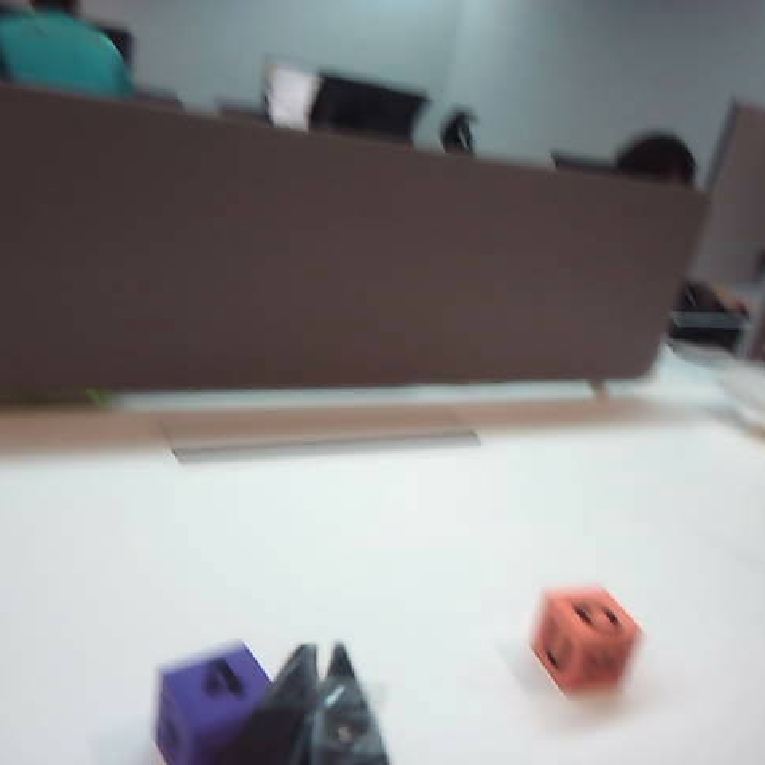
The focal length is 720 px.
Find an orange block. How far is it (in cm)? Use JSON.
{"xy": [587, 636], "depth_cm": 49.0}
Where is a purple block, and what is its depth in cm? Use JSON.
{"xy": [211, 694], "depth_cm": 38.9}
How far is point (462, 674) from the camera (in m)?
0.506
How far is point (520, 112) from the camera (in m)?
4.518
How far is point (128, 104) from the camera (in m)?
0.696
